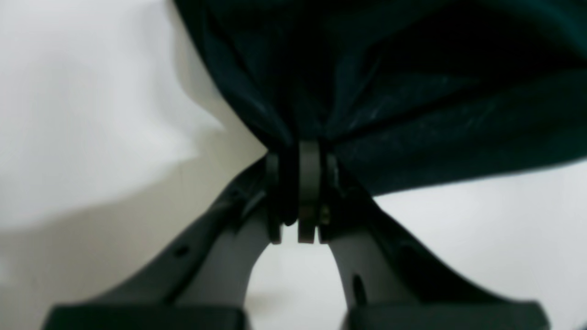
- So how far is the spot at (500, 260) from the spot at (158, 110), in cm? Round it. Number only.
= 20
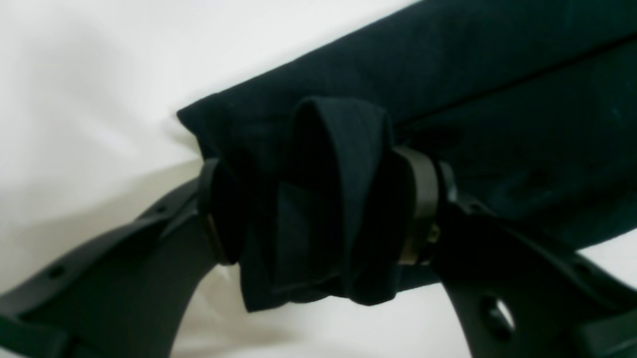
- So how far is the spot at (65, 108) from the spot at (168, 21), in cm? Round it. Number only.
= 7
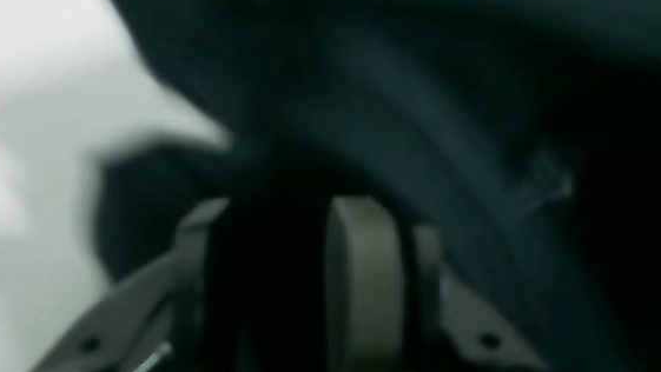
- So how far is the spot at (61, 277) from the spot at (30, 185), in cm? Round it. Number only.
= 2
